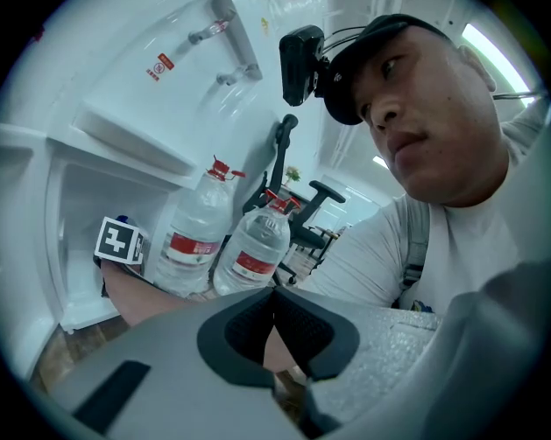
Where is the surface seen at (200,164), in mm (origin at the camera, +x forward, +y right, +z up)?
(267, -174, 127)

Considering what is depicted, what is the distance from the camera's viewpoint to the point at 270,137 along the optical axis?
0.985 meters

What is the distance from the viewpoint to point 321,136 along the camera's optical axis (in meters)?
2.625

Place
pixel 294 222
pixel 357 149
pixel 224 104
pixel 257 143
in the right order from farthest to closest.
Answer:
pixel 357 149
pixel 257 143
pixel 294 222
pixel 224 104

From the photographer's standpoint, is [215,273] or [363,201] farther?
[363,201]

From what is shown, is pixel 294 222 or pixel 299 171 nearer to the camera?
pixel 294 222

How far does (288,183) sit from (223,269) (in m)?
1.397

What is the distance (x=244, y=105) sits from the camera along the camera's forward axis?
275mm

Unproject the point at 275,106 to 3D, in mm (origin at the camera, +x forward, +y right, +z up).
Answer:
(801, -1, 851)

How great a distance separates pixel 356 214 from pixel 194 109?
190.04 inches

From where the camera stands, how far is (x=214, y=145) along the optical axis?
274mm

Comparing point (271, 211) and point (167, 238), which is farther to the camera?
point (271, 211)

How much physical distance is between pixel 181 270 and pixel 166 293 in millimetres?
109

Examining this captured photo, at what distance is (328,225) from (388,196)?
7.796 feet

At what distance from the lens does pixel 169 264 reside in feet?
1.176

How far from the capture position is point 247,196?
1130 mm

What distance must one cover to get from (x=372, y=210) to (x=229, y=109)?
495.2cm

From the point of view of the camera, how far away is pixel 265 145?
0.994 m

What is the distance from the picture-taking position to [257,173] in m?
1.101

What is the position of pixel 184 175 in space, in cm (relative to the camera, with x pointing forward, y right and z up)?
(23.7, -19.2, 9.4)

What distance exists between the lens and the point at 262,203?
74.1cm

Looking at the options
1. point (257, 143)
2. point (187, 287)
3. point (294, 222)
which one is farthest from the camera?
point (257, 143)

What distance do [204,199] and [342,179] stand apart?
4767 mm
